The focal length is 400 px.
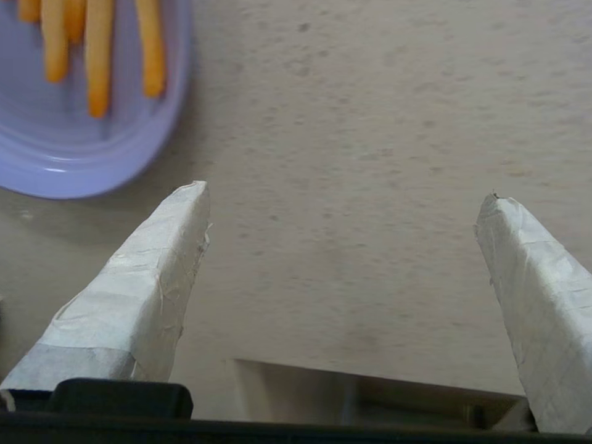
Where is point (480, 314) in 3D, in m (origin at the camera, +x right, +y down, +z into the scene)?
(0.107, 0.053, 0.226)

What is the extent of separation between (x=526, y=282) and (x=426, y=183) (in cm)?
10.2

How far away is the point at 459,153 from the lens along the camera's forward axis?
0.18 metres

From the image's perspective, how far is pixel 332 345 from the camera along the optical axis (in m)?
0.27

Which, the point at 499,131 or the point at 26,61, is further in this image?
the point at 26,61

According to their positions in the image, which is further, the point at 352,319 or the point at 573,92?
the point at 352,319

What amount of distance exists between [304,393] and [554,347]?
10.38 inches

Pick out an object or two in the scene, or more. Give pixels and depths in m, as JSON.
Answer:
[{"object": "fries", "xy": [95, 50], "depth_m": 0.185}, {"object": "plate", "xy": [33, 130], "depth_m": 0.228}]

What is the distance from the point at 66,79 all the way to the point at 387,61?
16.1cm

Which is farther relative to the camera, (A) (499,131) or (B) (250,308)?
(B) (250,308)

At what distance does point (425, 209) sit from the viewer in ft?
0.65

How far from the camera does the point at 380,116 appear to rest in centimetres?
17.7

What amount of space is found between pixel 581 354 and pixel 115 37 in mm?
209

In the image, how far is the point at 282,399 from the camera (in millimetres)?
331

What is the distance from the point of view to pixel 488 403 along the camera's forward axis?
262mm

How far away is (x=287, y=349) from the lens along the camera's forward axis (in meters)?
0.29

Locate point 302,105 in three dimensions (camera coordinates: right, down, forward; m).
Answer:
(0.003, -0.054, 0.185)

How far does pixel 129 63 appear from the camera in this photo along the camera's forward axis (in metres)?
0.19
